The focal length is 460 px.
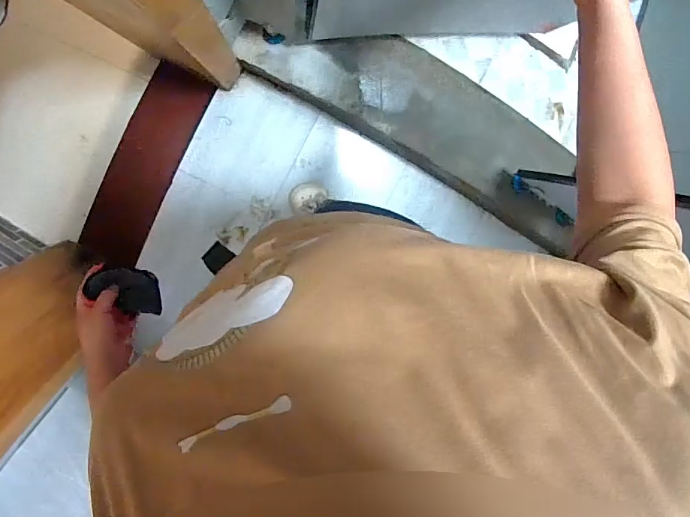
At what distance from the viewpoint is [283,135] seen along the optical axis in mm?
1242

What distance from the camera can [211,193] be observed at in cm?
124.1

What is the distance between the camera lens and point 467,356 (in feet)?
0.648

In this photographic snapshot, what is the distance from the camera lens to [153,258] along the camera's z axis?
49.52 inches

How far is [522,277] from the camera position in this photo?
22.9cm

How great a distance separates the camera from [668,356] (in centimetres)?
18.0

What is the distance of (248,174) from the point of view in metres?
1.252

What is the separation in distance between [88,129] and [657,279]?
4.836 ft

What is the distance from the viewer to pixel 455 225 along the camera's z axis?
4.324ft

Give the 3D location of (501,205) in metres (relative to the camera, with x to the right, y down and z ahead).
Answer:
(0.425, -0.142, 1.191)

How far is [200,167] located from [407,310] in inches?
44.03

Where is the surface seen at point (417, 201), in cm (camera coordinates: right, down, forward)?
(20.9, -16.2, 130.4)

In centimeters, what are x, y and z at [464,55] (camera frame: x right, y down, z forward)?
(31.1, -51.4, 106.9)

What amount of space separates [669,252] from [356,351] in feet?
0.718

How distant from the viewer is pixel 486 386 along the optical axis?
18.6 cm
